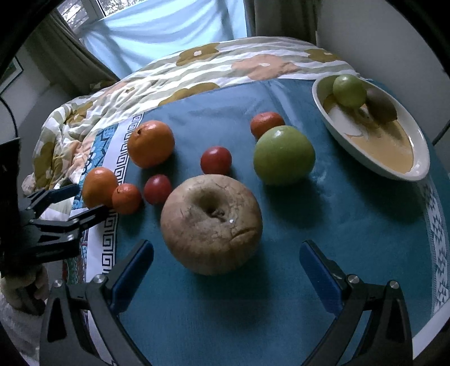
I'm curious how wide the wrinkled brown apple located at (211, 220) is.
0.064 m

Calculate the distance from the wrinkled brown apple located at (211, 220) to the green apple located at (285, 155).
0.074 m

Which is at a greater distance from the camera, the green apple located at (285, 155) or the wrinkled brown apple located at (211, 220)?
the green apple

